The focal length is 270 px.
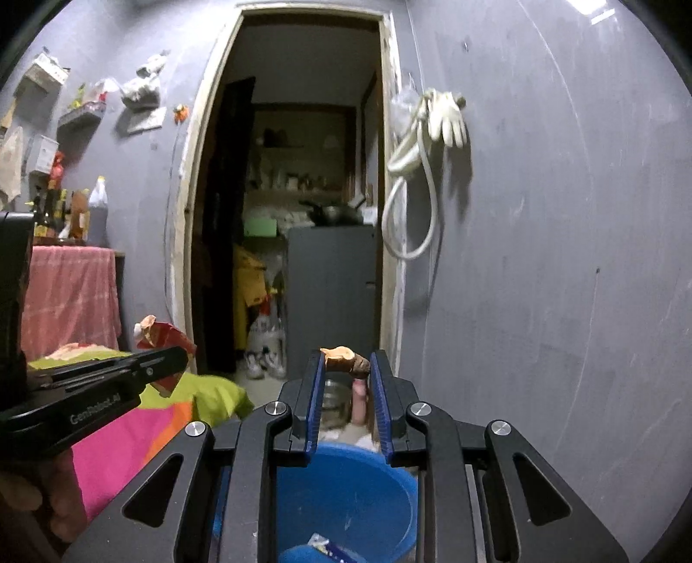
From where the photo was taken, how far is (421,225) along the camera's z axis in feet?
2.714

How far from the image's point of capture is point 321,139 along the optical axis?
199.3 cm

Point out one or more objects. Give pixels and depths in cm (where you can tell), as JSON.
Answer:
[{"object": "pink-draped table", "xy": [69, 295]}, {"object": "open doorway", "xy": [303, 195]}, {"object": "hose", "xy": [426, 164], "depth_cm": 67.8}, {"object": "grey cabinet", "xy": [333, 295], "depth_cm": 120.2}, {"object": "blue plastic basin", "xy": [346, 498], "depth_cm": 35.3}, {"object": "small brown scrap", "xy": [346, 360]}]

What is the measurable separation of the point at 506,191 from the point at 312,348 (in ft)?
3.305

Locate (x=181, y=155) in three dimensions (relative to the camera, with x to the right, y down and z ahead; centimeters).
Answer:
(-54.7, -45.0, 69.7)

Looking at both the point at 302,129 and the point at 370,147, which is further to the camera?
the point at 302,129

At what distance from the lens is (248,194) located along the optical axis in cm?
190.5

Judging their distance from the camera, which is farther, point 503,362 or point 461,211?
point 461,211

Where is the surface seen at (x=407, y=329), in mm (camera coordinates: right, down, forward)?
(216, 138, 872)

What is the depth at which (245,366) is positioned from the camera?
157.7cm

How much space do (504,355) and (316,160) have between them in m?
2.016

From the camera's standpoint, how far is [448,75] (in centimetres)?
60.5

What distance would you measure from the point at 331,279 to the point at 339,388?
1.588ft

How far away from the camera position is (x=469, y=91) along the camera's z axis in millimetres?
529

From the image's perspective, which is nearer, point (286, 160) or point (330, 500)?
point (330, 500)

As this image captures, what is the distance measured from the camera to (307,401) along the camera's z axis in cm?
8.4

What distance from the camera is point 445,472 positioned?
5.1 centimetres

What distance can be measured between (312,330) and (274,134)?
1.717 metres
